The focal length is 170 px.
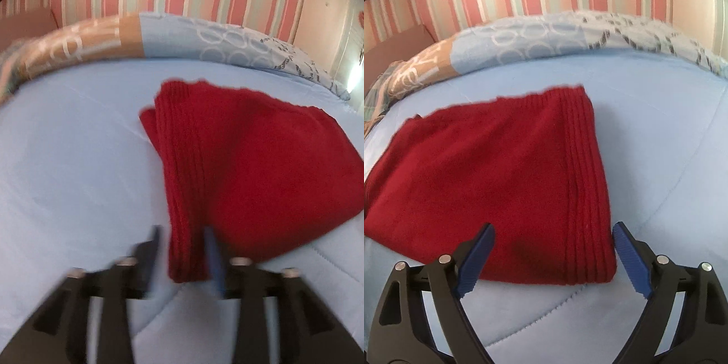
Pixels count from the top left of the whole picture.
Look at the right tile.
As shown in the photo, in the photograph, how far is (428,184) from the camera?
0.556 feet

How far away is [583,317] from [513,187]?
0.133 m

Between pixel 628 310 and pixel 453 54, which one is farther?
pixel 453 54

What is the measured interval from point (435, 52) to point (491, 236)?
0.824m

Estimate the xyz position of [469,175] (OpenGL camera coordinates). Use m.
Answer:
(-0.082, 0.007, -0.173)

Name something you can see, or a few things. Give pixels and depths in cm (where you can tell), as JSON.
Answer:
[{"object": "folded red knit garment", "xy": [496, 173], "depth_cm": 16.8}, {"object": "pink striped wall", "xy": [496, 12]}]

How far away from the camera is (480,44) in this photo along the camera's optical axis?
44.1 cm

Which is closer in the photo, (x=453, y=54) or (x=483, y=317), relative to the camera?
(x=483, y=317)

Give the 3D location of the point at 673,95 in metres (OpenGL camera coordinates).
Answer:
(0.275, 0.186, -0.264)

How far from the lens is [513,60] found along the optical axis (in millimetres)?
477

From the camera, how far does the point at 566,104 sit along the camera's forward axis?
198 millimetres

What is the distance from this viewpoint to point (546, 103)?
20.9 centimetres

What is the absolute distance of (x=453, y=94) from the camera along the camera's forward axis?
41.7 cm

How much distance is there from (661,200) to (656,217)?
0.022 metres

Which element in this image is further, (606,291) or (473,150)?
(473,150)

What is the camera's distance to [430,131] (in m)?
0.234

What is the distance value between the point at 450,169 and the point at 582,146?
14.9 cm

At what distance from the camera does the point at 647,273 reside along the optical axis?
6.1cm
